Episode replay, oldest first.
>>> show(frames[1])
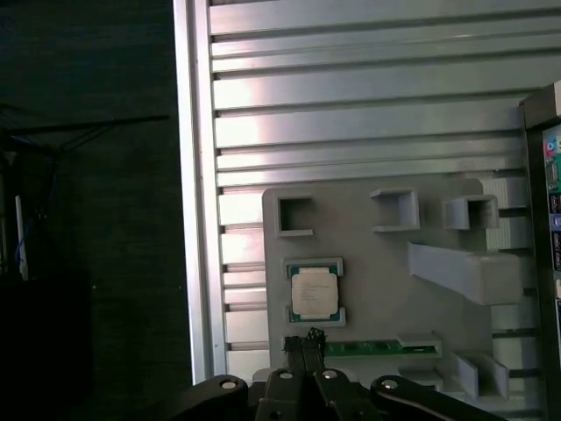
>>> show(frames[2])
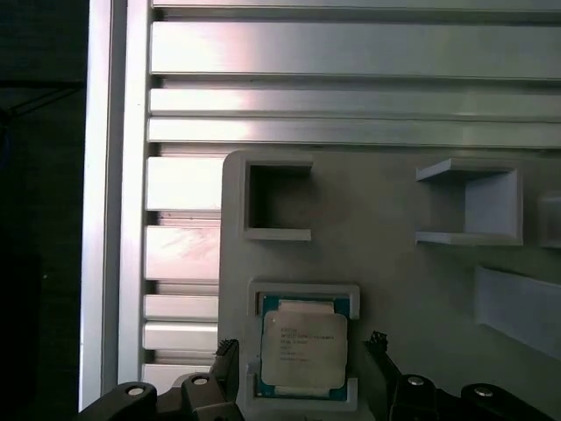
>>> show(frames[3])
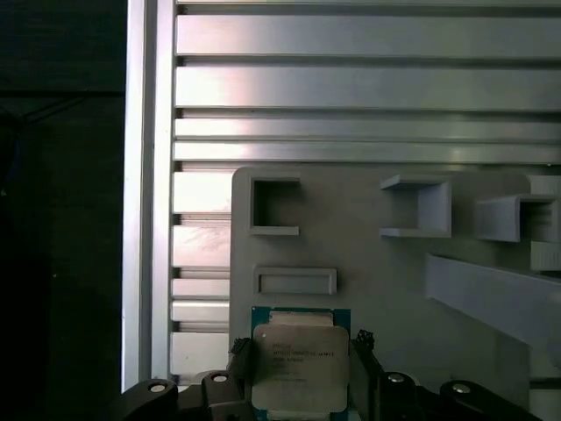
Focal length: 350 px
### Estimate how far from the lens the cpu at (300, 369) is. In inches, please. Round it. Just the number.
6

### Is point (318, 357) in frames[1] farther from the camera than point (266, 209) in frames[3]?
No.

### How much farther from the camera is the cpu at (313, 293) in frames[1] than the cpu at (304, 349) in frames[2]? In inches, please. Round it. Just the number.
6

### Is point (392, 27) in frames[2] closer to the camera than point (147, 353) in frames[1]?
Yes.

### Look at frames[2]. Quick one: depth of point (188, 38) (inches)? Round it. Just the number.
8

